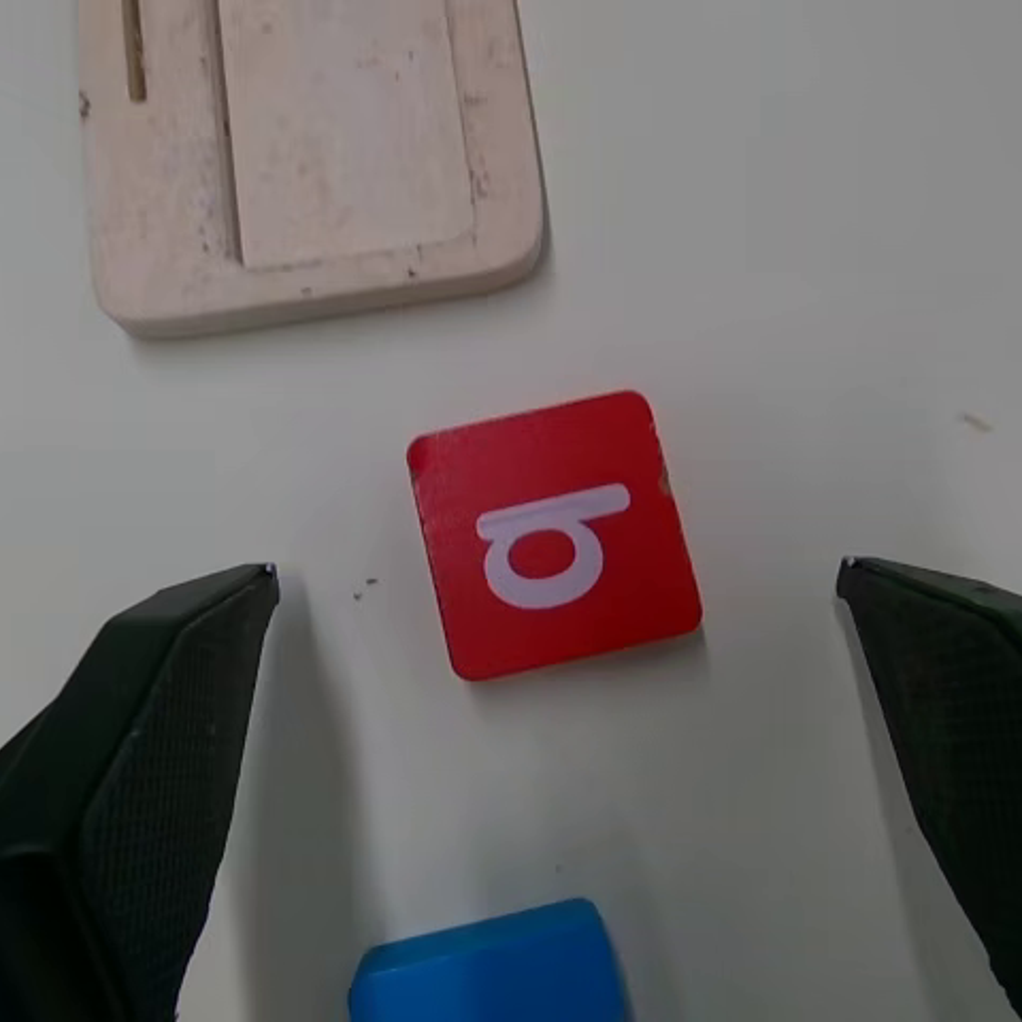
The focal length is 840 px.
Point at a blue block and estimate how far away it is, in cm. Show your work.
Location: (492, 963)
Endpoints: (363, 960), (618, 960)
Apparent size = 618 - 363 = 255 px
Actual size ≈ 3.4 cm
Distance = focal length · actual size / apparent size = 840 · 3.4 / 255 = 11.2 cm
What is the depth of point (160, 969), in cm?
6.8
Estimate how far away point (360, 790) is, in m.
0.119
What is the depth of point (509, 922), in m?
0.112
